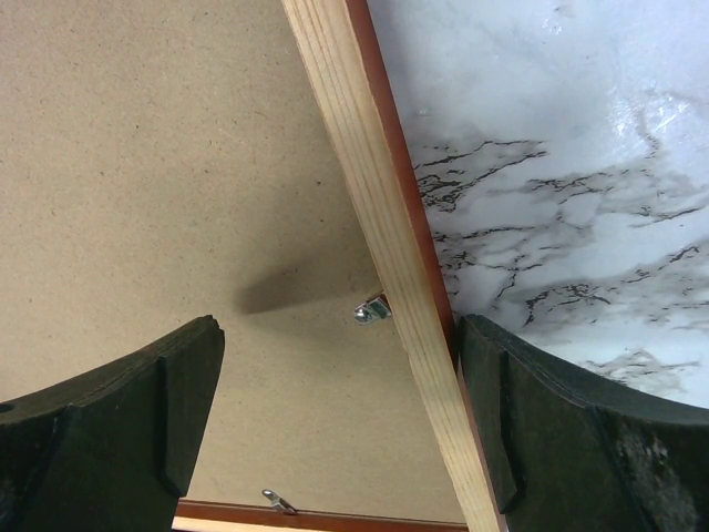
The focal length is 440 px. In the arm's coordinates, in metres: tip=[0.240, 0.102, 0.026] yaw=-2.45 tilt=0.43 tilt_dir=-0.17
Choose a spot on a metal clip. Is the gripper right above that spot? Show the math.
Metal clip: at (279, 504)
Where the gripper would land: (349, 307)
Error right in the picture ≈ -0.041 m
Error up in the picture ≈ -0.139 m
Picture right, in the arm's axes = (cos(yaw), sin(yaw)) = (cos(-2.45), sin(-2.45)) = (-0.770, -0.638)
Picture up, in the arm's axes = (-sin(yaw), cos(yaw)) = (0.638, -0.770)
Move = error right * picture right + error up * picture up = -0.041 * (-0.770, -0.638) + (-0.139) * (0.638, -0.770) = (-0.057, 0.133) m
New position = tip + move = (0.240, 0.102) + (-0.057, 0.133) = (0.183, 0.235) m
Length of the move = sqrt((-0.057)^2 + 0.133^2) = 0.145 m
Lined up (within 0.02 m)? 0.145 >= 0.02, so no
